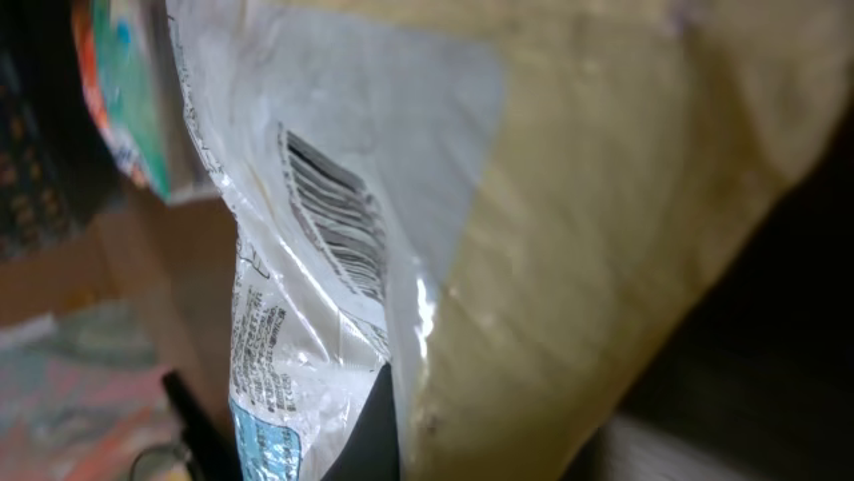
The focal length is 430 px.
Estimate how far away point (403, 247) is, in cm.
7.5
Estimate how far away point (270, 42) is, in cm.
9.3
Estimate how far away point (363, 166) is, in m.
0.079
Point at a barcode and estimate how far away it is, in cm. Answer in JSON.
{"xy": [336, 199], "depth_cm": 8.5}
